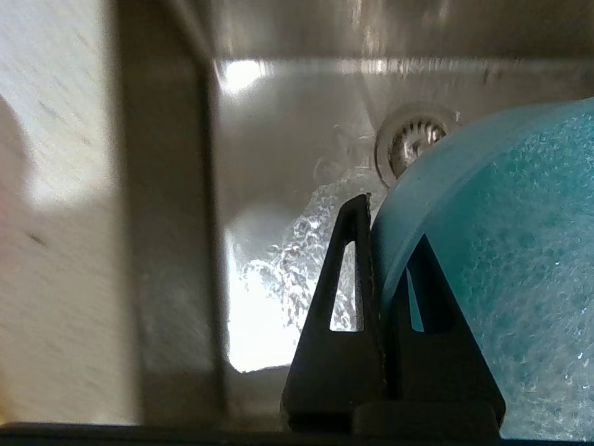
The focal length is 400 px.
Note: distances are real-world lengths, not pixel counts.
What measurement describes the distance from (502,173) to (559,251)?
4.4 centimetres

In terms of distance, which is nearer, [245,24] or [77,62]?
[77,62]

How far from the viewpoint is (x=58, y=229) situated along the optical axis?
8.48 inches

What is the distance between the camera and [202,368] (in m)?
0.352

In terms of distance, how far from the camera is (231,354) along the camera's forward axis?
424 mm

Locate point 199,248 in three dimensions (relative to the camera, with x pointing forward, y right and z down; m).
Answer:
(0.379, -0.087, 0.023)

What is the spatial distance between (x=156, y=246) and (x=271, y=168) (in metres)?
0.187

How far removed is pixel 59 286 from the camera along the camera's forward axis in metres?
0.215

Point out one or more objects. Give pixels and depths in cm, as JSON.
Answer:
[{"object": "bowl", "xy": [562, 279], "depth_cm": 14.6}]

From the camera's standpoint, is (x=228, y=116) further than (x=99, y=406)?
Yes

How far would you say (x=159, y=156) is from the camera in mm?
289

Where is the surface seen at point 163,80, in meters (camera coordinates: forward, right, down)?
(0.307, -0.096, -0.104)

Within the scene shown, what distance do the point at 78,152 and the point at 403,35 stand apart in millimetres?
310

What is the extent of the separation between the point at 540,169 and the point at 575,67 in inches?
16.67

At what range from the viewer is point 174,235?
0.308 metres

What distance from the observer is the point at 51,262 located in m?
0.215

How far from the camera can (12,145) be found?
0.215 metres
